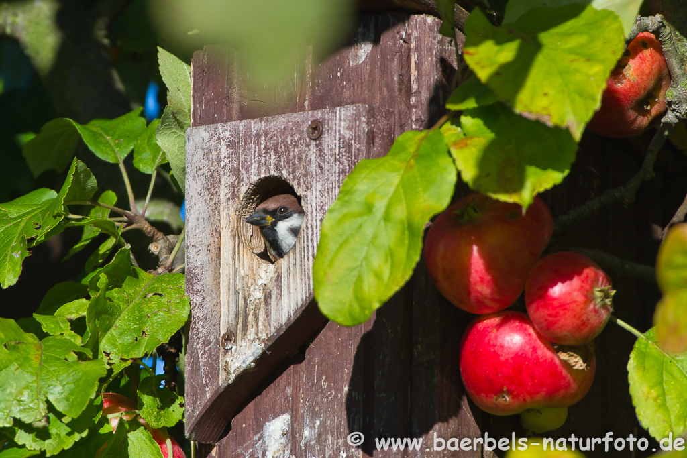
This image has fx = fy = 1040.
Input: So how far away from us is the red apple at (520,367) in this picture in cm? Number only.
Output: 43.6
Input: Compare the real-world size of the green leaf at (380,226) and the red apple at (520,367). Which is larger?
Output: green leaf
